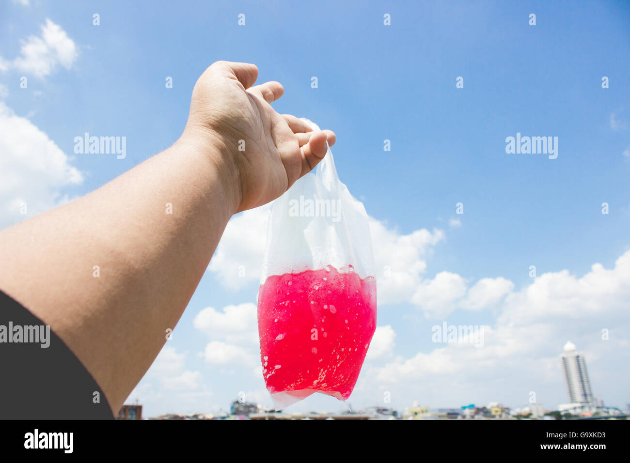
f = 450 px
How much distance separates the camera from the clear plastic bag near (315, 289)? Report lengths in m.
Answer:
It's 0.401 meters away.
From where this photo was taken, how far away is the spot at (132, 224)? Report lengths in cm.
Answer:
The camera is 19.5 centimeters from the spot at (132, 224).
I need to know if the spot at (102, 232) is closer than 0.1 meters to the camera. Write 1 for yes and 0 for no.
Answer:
0
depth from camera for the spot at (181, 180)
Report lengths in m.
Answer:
0.221 meters or so.
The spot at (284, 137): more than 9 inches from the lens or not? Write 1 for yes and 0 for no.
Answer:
1
